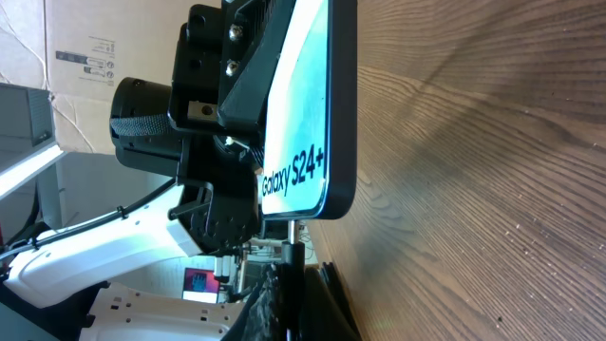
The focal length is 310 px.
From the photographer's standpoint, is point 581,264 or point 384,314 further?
point 384,314

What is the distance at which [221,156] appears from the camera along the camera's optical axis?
10.10 inches

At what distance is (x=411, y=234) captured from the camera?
35.6 cm

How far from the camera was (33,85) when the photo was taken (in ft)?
2.371

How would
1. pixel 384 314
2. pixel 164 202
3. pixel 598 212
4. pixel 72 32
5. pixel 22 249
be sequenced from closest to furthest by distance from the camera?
pixel 598 212, pixel 164 202, pixel 22 249, pixel 384 314, pixel 72 32

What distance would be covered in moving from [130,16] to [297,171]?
32.52 inches

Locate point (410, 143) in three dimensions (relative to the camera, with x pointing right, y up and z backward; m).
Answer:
(0.132, 0.033, -0.377)

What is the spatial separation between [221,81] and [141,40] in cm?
72.7

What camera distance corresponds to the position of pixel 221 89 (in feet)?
0.505

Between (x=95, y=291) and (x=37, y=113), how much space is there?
131.20 inches

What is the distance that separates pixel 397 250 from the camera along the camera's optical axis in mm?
381

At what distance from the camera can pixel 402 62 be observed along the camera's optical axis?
0.413 meters

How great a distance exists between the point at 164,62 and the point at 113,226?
58.1 cm

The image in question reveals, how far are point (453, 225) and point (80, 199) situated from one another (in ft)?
13.155

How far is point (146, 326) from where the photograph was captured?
36.6cm

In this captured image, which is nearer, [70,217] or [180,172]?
[180,172]

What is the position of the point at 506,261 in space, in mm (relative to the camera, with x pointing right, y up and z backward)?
(156, -70, -235)

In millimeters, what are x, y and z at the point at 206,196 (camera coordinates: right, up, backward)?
(-87, -23, -277)

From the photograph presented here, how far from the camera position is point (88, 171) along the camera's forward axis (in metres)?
3.253

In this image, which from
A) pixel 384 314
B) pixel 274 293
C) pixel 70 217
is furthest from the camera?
pixel 70 217

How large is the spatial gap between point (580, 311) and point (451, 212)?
12.2cm

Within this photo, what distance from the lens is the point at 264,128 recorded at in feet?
0.546

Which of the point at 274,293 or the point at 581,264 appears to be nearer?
the point at 274,293
